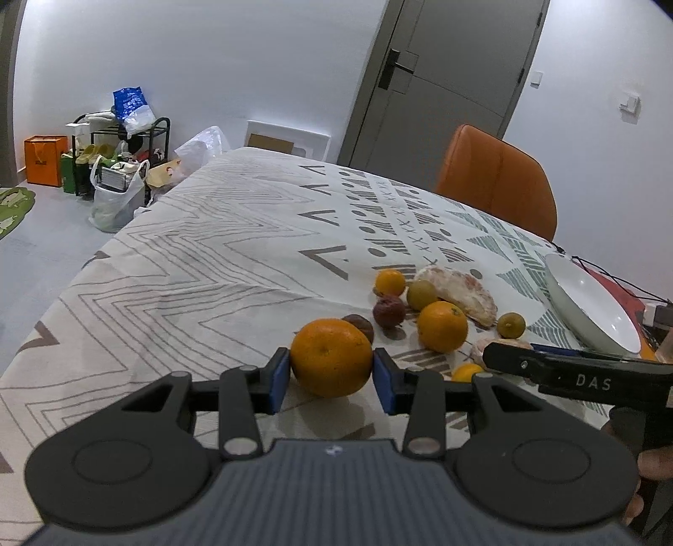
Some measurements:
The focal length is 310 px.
- Is the surface at column 215, row 187 or the surface at column 259, row 302 the nearer one?
- The surface at column 259, row 302.
- Is the surface at column 550, row 79 or the surface at column 261, row 255 the nearer one?
- The surface at column 261, row 255.
- Is the surface at column 170, row 259 or the surface at column 462, row 78 the nearer one?
- The surface at column 170, row 259.
- What depth would a depth sensor at the camera report for the surface at column 219, row 198?
- 31.3 centimetres.
